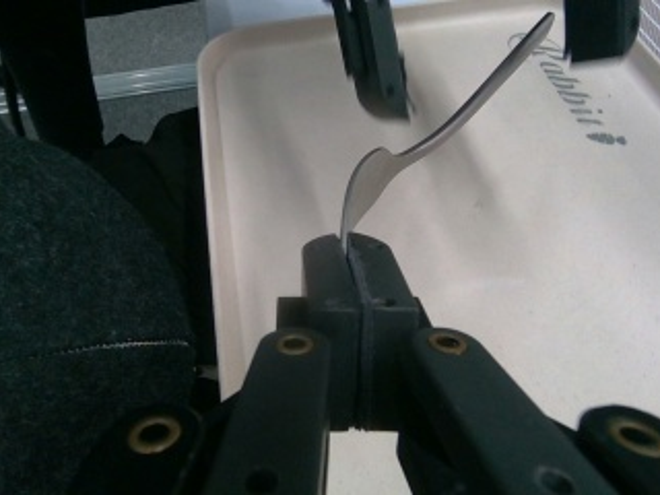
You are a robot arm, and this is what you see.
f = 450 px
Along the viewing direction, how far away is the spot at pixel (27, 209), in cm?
19.6

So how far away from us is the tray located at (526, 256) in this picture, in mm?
216

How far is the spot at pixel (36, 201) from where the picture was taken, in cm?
20.1

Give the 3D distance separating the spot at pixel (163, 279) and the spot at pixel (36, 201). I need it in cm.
6.9

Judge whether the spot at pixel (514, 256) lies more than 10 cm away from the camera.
Yes.

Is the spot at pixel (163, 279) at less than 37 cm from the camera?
Yes.

